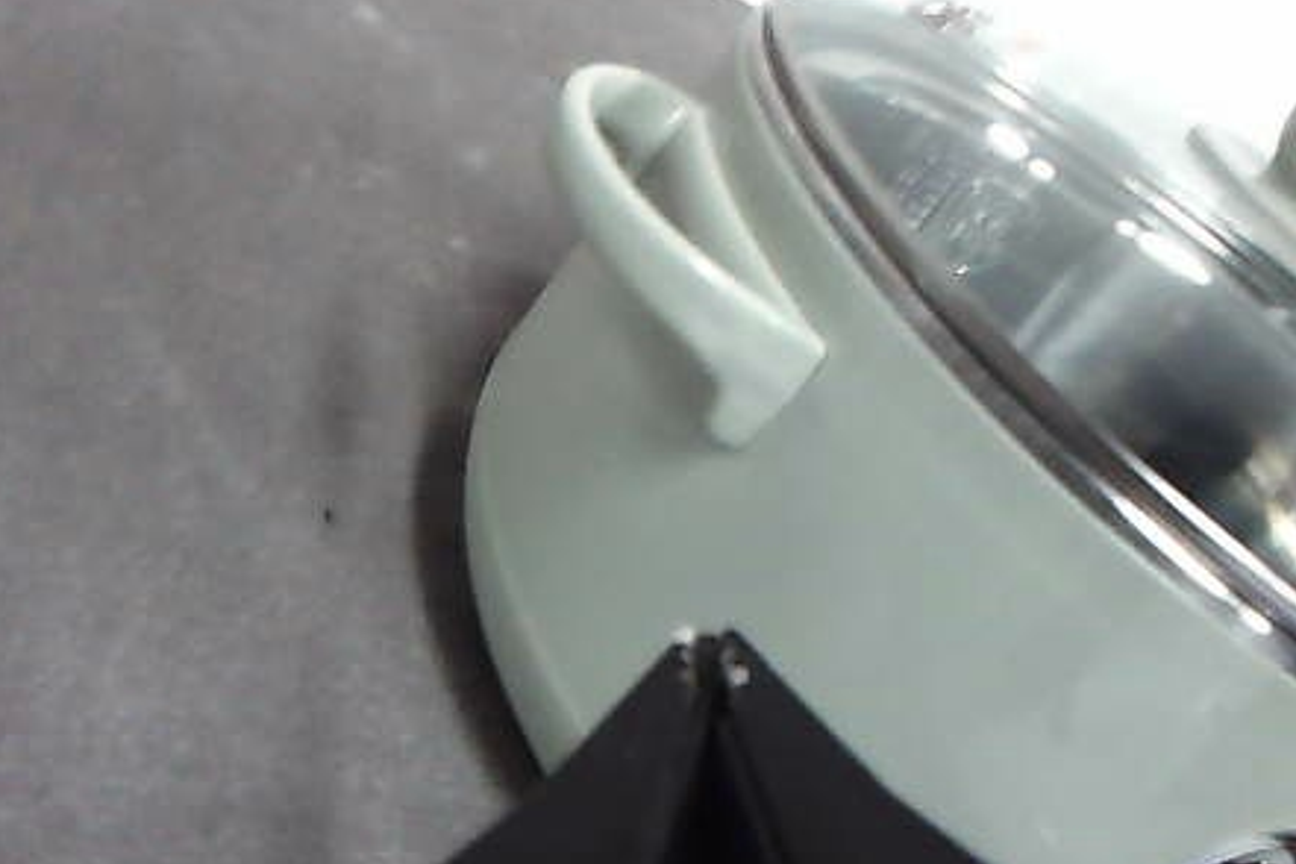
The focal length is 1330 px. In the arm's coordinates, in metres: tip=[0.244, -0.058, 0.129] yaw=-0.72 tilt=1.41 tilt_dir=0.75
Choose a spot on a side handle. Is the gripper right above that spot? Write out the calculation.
Side handle: at (724, 304)
Spot straight below the gripper: below the picture
Offset right in the picture ≈ 0.002 m
Offset up in the picture ≈ 0.079 m
Picture right, in the arm's axes = (cos(yaw), sin(yaw)) = (cos(-0.72), sin(-0.72)) = (0.752, -0.659)
Picture up, in the arm's axes = (-sin(yaw), cos(yaw)) = (0.659, 0.752)
Move = offset right · picture right + offset up · picture up = 0.002 · (0.752, -0.659) + 0.079 · (0.659, 0.752) = (0.054, 0.058) m
Goal = tip + move = (0.244, -0.058) + (0.054, 0.058) = (0.298, 0.000) m
Length of the move = √(0.054² + 0.058²) = 0.079 m
Lined up (within 0.02 m)? 0.079 ≥ 0.02, so no
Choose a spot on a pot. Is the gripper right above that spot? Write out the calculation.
Pot: at (1062, 418)
Spot straight below the gripper: below the picture
Offset right in the picture ≈ 0.047 m
Offset up in the picture ≈ 0.061 m
Picture right, in the arm's axes = (cos(yaw), sin(yaw)) = (cos(-0.72), sin(-0.72)) = (0.752, -0.659)
Picture up, in the arm's axes = (-sin(yaw), cos(yaw)) = (0.659, 0.752)
Move = offset right · picture right + offset up · picture up = 0.047 · (0.752, -0.659) + 0.061 · (0.659, 0.752) = (0.076, 0.015) m
Goal = tip + move = (0.244, -0.058) + (0.076, 0.015) = (0.320, -0.043) m
Length of the move = √(0.076² + 0.015²) = 0.077 m
Lined up (within 0.02 m)? 0.077 ≥ 0.02, so no
